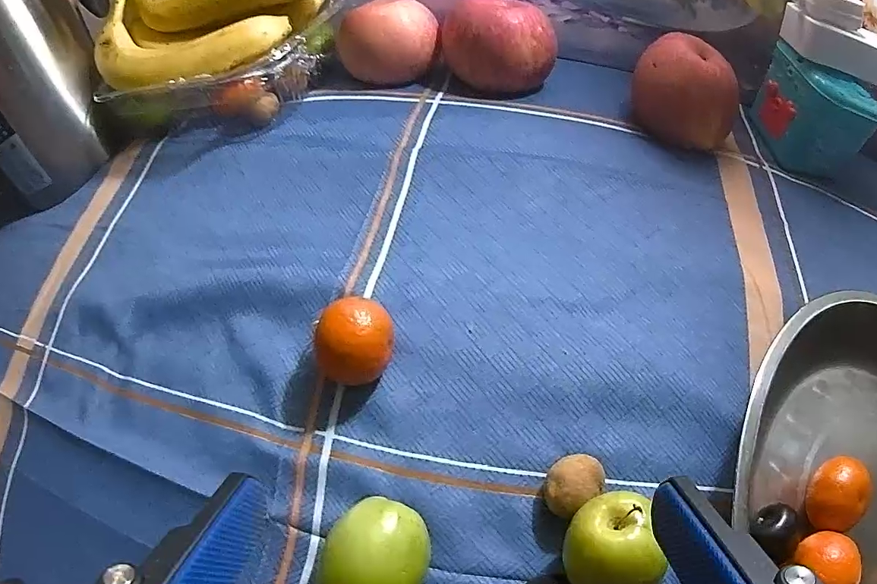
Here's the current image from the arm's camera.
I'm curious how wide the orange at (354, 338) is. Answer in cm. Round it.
approximately 3 cm
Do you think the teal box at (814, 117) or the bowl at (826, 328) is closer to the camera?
the bowl
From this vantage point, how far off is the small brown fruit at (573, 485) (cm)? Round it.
approximately 16 cm
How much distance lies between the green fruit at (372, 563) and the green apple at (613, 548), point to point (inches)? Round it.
approximately 3 in
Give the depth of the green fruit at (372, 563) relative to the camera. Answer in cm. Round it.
approximately 14 cm
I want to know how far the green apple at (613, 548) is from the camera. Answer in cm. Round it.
approximately 13 cm
